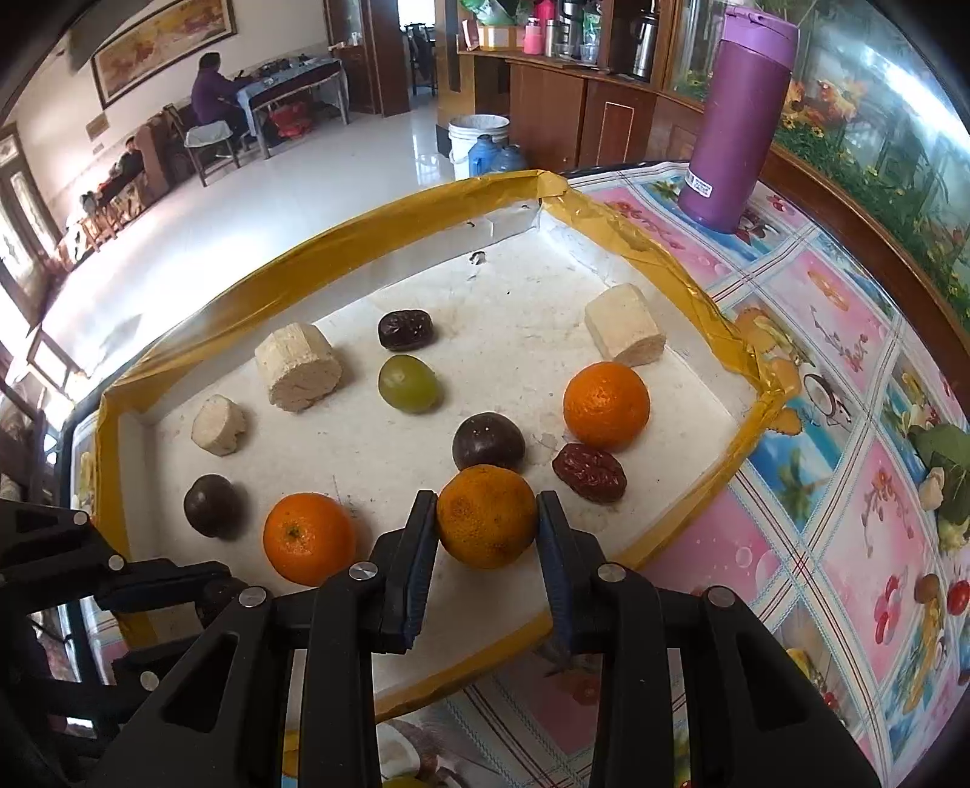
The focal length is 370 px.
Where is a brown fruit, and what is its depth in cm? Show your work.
Pixel: (594, 474)
Opposite edges: (576, 492), (607, 453)
Apparent span = √((607 - 576)² + (492 - 453)²) = 50 px
Physical span ≈ 1.9 cm
Depth = focal length × physical span / apparent span = 370 × 1.9 / 50 = 14.1 cm
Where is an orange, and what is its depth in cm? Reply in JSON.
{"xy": [607, 400], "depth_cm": 13.2}
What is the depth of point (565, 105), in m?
0.979
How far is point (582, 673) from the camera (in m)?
0.109
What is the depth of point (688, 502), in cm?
11.5
